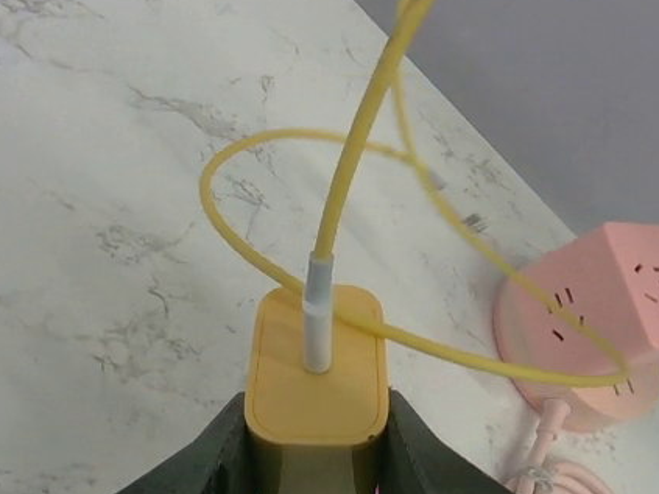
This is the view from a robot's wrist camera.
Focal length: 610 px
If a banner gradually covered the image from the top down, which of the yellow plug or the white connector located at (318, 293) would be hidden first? The white connector.
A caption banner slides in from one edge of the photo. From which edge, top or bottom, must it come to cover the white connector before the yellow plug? Top.
